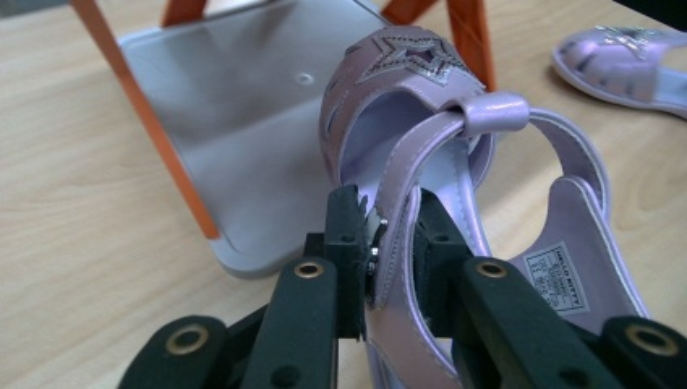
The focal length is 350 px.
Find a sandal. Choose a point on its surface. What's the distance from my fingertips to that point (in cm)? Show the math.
Where the fingertips would meet: pixel (373, 218), depth ~ 11.4 cm
Sandal: pixel (606, 59), depth ~ 27.9 cm
Forward = object depth - fingertip depth = 27.9 - 11.4 = 16.5 cm
Right of the fingertips ~ 20.1 cm
Down from the fingertips ~ -11.6 cm
Total distance = sqrt(forward**2 + right**2 + down**2) = sqrt(16.5**2 + 20.1**2 + (-11.6)**2) = 28.5 cm
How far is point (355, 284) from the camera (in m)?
0.078
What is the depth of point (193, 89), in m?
0.270
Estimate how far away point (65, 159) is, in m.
0.237
